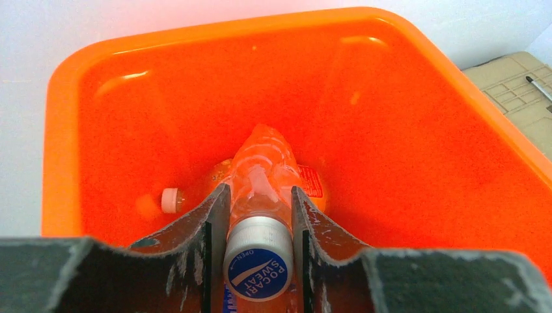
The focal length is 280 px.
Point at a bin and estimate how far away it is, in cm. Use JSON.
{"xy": [429, 150], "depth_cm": 25.4}
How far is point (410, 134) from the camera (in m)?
0.270
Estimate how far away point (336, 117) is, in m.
0.351
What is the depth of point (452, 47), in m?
0.471
